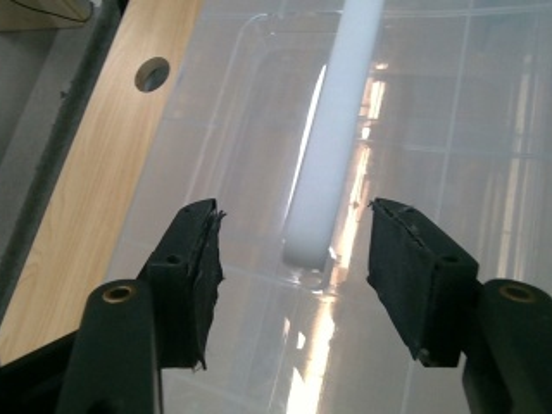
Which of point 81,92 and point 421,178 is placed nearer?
point 421,178

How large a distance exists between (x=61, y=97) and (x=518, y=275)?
5.039 feet

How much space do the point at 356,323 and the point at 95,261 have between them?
0.894 feet

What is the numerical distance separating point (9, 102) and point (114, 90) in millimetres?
1346

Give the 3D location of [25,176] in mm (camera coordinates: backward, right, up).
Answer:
(-1294, -907, 109)

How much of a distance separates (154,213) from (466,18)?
1.152 ft

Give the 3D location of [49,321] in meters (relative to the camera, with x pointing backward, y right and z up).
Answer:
(-0.381, -0.241, -0.122)

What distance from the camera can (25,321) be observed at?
0.39 m

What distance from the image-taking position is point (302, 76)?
0.38m

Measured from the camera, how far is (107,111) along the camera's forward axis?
1.477ft

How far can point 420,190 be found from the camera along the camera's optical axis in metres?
0.32

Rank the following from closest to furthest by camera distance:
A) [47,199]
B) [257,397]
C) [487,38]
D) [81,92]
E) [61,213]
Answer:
[257,397], [487,38], [61,213], [47,199], [81,92]

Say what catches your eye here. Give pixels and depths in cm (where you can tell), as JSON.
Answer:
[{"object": "white handle", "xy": [326, 145]}, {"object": "lid", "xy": [445, 130], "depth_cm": 32.5}]

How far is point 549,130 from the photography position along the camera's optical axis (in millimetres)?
303

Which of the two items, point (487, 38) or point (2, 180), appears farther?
point (2, 180)

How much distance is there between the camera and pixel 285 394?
0.30 m

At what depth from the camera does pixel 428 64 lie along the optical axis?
1.143 feet

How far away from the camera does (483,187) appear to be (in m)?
0.30
